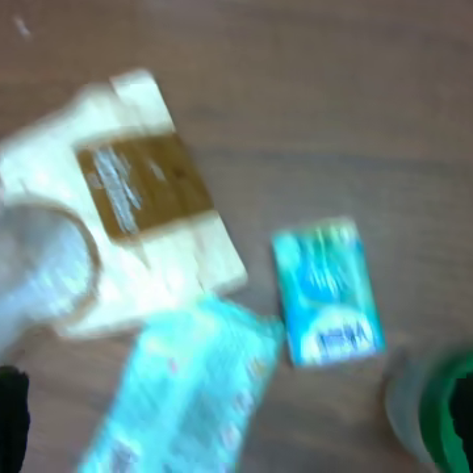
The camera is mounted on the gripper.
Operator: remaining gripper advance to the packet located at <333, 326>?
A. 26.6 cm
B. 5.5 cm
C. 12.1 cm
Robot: C.
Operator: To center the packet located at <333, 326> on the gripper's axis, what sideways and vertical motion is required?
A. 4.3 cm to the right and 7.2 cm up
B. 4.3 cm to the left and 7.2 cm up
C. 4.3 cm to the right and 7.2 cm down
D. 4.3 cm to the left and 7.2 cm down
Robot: C.
